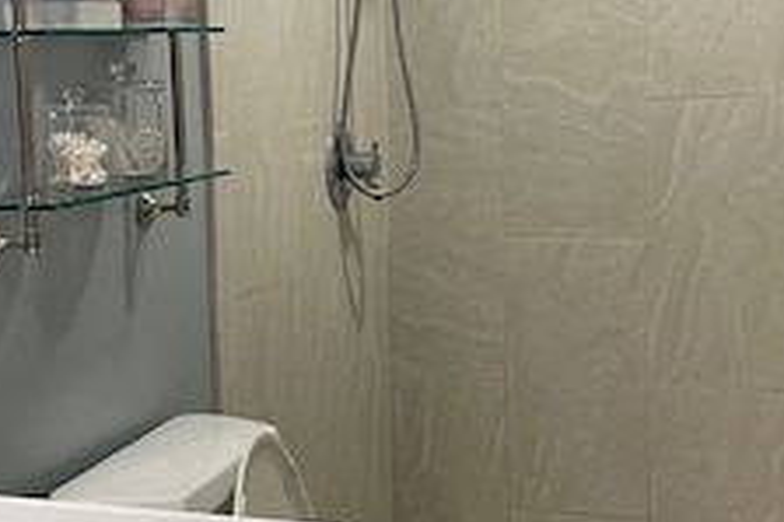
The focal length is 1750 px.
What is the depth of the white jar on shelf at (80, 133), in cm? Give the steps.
Endpoints: (80, 86), (80, 190)
Physical size ≈ 13.9 cm
Size in pixels = 190 − 86 = 104 px
Depth = focal length × physical size / size in pixels = 1750 × 13.9 / 104 = 233.9 cm
